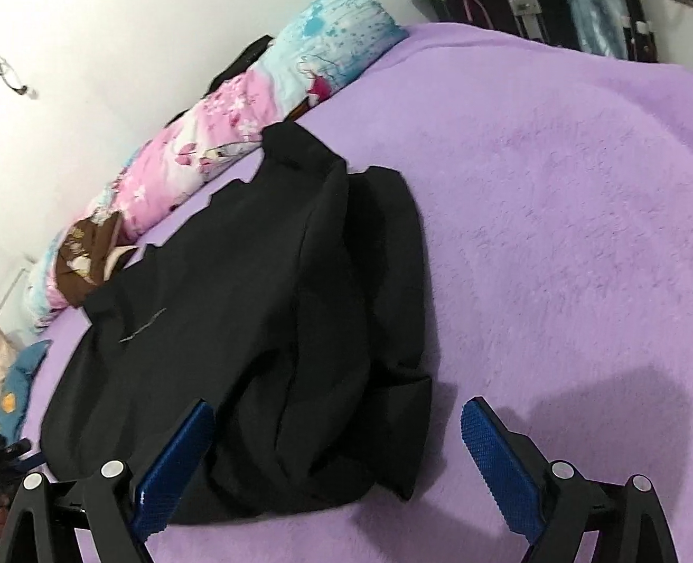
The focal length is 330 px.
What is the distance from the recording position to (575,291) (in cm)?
13.9

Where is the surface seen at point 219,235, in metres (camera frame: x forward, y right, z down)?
(0.338, -0.139, -0.053)

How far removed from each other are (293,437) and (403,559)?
0.085m

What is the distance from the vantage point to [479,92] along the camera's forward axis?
1.025ft

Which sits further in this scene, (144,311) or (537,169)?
(144,311)

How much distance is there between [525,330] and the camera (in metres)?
0.147

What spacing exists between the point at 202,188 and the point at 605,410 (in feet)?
2.794

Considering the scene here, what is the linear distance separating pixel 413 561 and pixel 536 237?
0.190 metres

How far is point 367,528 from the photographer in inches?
5.13

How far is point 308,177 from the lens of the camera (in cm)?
30.7

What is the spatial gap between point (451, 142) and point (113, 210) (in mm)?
1008

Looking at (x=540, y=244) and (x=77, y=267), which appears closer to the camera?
(x=540, y=244)

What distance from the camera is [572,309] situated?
0.135m

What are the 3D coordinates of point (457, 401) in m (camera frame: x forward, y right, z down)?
(0.149, 0.056, 0.059)

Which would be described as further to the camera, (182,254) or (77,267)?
(77,267)

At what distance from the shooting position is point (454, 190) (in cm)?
24.3

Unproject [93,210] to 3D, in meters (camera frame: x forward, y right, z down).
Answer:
(0.931, -0.940, -0.295)

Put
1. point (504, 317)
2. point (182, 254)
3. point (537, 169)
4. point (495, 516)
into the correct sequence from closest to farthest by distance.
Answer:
point (495, 516) < point (504, 317) < point (537, 169) < point (182, 254)

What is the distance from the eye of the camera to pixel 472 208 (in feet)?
0.721

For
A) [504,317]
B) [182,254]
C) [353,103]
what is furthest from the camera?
[353,103]

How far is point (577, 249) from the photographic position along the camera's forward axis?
14.9 cm

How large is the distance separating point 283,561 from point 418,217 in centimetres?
25.3

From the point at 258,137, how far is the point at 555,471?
78.8 centimetres
